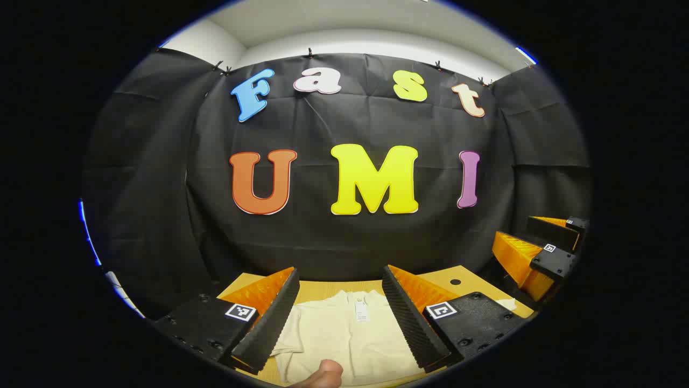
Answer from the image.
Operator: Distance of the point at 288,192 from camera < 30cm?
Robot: no
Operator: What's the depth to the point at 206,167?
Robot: 59.5cm
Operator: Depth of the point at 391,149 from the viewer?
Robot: 61.3cm
